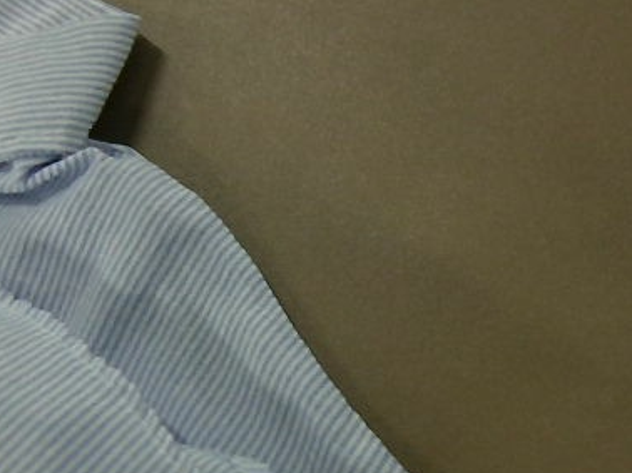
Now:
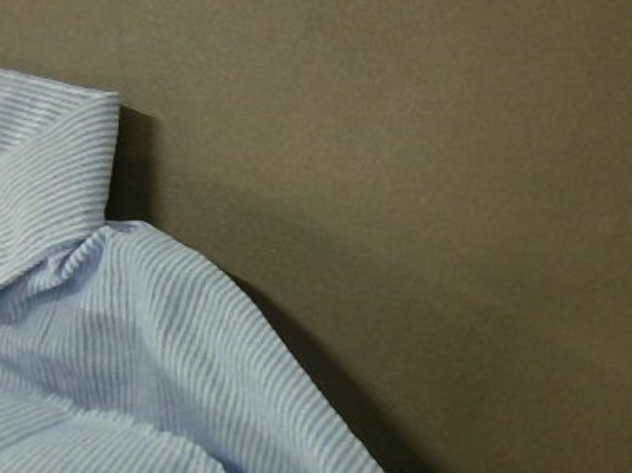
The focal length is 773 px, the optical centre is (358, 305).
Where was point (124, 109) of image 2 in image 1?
[140, 36]
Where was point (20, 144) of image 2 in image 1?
[17, 35]
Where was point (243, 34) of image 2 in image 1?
[290, 3]
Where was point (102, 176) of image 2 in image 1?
[97, 95]
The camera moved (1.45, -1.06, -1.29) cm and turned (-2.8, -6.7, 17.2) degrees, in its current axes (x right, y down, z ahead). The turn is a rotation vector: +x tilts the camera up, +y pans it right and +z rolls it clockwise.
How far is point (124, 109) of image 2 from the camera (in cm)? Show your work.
Match in image 1: (140, 36)
Lens distortion: small
Without the rotation = (140, 36) rotated by (2.8, 6.7, -17.2) degrees = (157, 65)
Disparity in y = 65 − 109 = -44 px
Pixels from centre = 65 − 305 = -240 px
Depth = (focal length × move down − pixels from centre × move ahead) ÷ disparity = (773 × (-1.06) − (-240) × (-1.29)) ÷ (-44) = (-819.38 − 309.6) ÷ (-44) = -1128.98 ÷ (-44) = 25.7 cm
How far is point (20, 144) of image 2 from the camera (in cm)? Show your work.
Match in image 1: (17, 35)
Lens distortion: small
Without the rotation = (17, 35) rotated by (2.8, 6.7, -17.2) degrees = (48, 104)
Disparity in y = 104 − 144 = -40 px
Pixels from centre = 104 − 305 = -201 px
Depth = (focal length × move down − pixels from centre × move ahead) ÷ disparity = (773 × (-1.06) − (-201) × (-1.29)) ÷ (-40) = (-819.38 − 259.29) ÷ (-40) = -1078.67 ÷ (-40) = 27.0 cm
